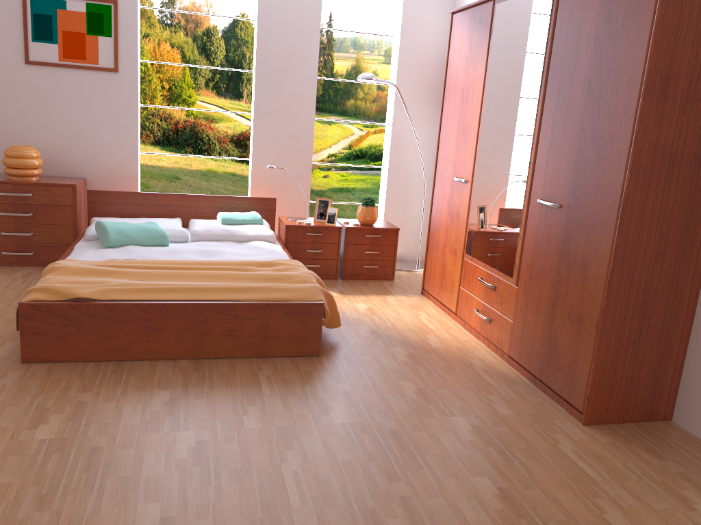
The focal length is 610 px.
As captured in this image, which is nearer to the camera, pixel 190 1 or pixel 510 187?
pixel 510 187

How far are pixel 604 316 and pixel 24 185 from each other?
12.7ft

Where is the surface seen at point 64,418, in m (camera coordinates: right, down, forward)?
(-1.12, 0.61, 2.38)

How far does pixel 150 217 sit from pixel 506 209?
9.11 feet

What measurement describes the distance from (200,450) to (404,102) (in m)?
3.81

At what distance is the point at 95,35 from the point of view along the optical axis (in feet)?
14.9

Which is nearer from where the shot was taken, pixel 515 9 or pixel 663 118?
pixel 663 118

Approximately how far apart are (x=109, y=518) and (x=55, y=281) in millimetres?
1584

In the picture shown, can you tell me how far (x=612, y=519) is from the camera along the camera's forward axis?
2019 mm

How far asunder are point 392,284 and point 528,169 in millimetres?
1848

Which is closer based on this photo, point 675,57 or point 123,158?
point 675,57

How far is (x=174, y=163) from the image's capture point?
6.88 metres

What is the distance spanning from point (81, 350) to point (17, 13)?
291cm

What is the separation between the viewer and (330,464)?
2208mm

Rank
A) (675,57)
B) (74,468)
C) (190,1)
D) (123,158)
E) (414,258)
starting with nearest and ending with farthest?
(74,468)
(675,57)
(123,158)
(414,258)
(190,1)

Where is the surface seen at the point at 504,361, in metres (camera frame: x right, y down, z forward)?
(0.85, 0.55, 3.33)

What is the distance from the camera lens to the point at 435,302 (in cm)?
429

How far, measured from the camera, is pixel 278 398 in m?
2.68

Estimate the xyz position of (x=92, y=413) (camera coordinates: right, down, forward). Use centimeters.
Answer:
(-103, 61, 243)

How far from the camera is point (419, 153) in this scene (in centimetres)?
539

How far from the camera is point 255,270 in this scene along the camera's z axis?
3.49m

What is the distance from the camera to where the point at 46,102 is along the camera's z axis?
15.0 ft

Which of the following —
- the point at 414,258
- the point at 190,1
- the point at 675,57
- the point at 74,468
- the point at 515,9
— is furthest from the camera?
the point at 190,1
